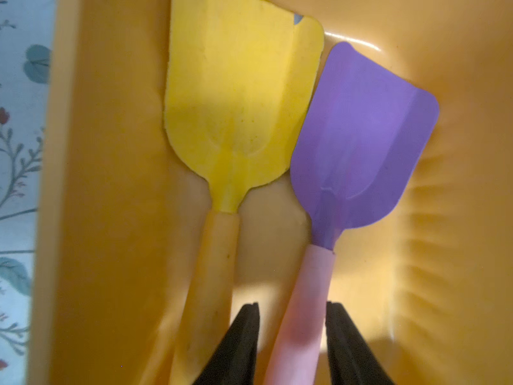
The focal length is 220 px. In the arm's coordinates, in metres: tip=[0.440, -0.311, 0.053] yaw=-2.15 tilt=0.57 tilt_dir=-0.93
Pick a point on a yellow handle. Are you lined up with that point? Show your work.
Yellow handle: at (205, 322)
Where the gripper would land: (277, 288)
Offset right in the picture ≈ -0.036 m
Offset up in the picture ≈ -0.005 m
Picture right, in the arm's axes = (cos(yaw), sin(yaw)) = (cos(-2.15), sin(-2.15)) = (-0.547, -0.837)
Picture up, in the arm's axes = (-sin(yaw), cos(yaw)) = (0.837, -0.547)
Move = offset right * picture right + offset up * picture up = -0.036 * (-0.547, -0.837) + (-0.005) * (0.837, -0.547) = (0.016, 0.033) m
Target = tip + move = (0.440, -0.311) + (0.016, 0.033) = (0.456, -0.278) m
Distance to move = sqrt(0.016^2 + 0.033^2) = 0.037 m
Lined up (within 0.02 m)? 0.037 >= 0.02, so no
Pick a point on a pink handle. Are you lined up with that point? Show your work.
Pink handle: at (292, 365)
Where the gripper would land: (277, 288)
Offset right in the picture ≈ 0.005 m
Offset up in the picture ≈ -0.029 m
Picture right, in the arm's axes = (cos(yaw), sin(yaw)) = (cos(-2.15), sin(-2.15)) = (-0.547, -0.837)
Picture up, in the arm's axes = (-sin(yaw), cos(yaw)) = (0.837, -0.547)
Move = offset right * picture right + offset up * picture up = 0.005 * (-0.547, -0.837) + (-0.029) * (0.837, -0.547) = (-0.027, 0.012) m
Target = tip + move = (0.440, -0.311) + (-0.027, 0.012) = (0.413, -0.299) m
Distance to move = sqrt((-0.027)^2 + 0.012^2) = 0.030 m
Lined up (within 0.02 m)? 0.030 >= 0.02, so no
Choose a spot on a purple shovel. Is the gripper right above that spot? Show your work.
Purple shovel: at (371, 116)
Where the gripper would land: (277, 288)
Offset right in the picture ≈ 0.051 m
Offset up in the picture ≈ 0.091 m
Picture right, in the arm's axes = (cos(yaw), sin(yaw)) = (cos(-2.15), sin(-2.15)) = (-0.547, -0.837)
Picture up, in the arm's axes = (-sin(yaw), cos(yaw)) = (0.837, -0.547)
Move = offset right * picture right + offset up * picture up = 0.051 * (-0.547, -0.837) + 0.091 * (0.837, -0.547) = (0.048, -0.092) m
Target = tip + move = (0.440, -0.311) + (0.048, -0.092) = (0.488, -0.403) m
Distance to move = sqrt(0.048^2 + (-0.092)^2) = 0.104 m
Lined up (within 0.02 m)? 0.104 >= 0.02, so no
